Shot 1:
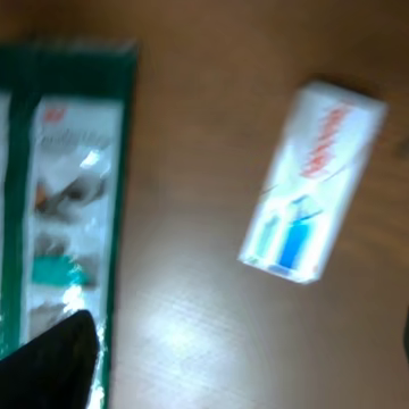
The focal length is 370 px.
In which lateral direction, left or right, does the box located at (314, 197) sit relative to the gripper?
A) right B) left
A
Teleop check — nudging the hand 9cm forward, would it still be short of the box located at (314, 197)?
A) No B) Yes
B
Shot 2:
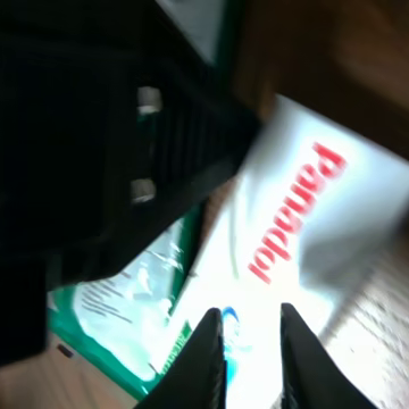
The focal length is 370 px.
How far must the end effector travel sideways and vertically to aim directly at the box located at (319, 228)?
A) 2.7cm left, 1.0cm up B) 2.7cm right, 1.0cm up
B
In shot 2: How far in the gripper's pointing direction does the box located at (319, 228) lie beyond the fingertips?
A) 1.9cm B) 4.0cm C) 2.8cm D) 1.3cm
B
